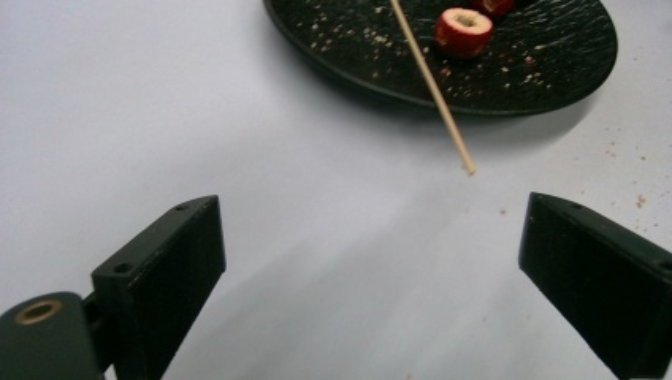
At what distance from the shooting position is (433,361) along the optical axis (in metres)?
0.117

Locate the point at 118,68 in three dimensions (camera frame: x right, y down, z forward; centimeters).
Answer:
(-11.4, -6.4, 17.8)

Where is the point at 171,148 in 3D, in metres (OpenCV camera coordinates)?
(-0.074, -0.019, 0.154)

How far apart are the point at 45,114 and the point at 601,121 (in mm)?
284

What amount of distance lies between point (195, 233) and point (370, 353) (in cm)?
7.3

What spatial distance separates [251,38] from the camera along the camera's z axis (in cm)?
20.1

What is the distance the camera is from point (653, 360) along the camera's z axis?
0.061 m

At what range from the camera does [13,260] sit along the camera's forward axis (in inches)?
4.79

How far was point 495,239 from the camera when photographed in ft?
0.473

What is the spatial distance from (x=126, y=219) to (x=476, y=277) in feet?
0.457

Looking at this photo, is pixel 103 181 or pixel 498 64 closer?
pixel 103 181

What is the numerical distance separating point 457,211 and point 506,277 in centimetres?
3.3

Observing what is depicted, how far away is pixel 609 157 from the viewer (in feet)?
0.574

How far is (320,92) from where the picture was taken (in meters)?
0.181

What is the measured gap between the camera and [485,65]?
19.0 centimetres

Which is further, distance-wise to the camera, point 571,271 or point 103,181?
point 103,181

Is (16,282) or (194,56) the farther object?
(194,56)
